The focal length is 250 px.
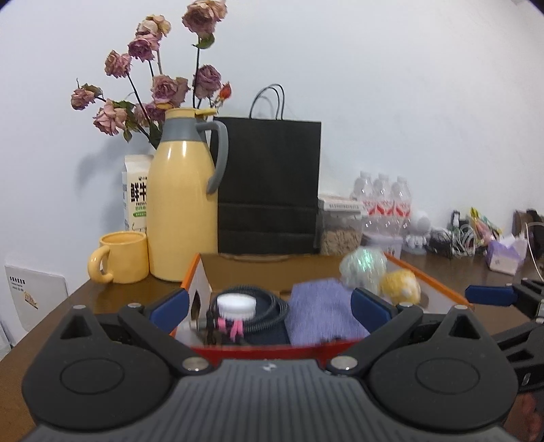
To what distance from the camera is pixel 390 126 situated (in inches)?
26.30

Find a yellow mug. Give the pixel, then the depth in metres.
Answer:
(124, 257), 0.391 metres

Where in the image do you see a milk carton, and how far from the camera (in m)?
[136, 193], 0.474 m

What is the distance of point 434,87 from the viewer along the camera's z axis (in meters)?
0.65

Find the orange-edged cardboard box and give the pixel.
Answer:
(196, 272)

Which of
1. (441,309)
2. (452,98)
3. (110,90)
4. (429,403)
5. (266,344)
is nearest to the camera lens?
(429,403)

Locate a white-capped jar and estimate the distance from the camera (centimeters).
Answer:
(236,304), 25.3 centimeters

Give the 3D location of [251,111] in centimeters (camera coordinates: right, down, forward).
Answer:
(-5.1, -30.7, 62.5)

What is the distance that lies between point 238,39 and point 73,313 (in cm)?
76.1

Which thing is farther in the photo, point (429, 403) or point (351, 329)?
point (351, 329)

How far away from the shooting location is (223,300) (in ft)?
0.84

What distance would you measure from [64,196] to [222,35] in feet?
2.29

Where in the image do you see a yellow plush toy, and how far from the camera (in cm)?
[401, 286], 27.9 cm

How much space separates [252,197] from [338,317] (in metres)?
0.37

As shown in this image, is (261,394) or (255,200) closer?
(261,394)

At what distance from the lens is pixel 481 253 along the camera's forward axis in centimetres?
65.9

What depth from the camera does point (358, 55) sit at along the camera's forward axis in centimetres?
61.2

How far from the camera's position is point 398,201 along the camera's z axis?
0.68m

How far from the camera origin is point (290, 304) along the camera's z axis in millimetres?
314

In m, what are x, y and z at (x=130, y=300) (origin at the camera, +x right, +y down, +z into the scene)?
(-0.223, 0.116, 0.348)

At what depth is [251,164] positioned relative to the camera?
22.05 inches

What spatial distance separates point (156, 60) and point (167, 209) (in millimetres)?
504

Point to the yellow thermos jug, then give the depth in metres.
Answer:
[182,207], 0.413 metres
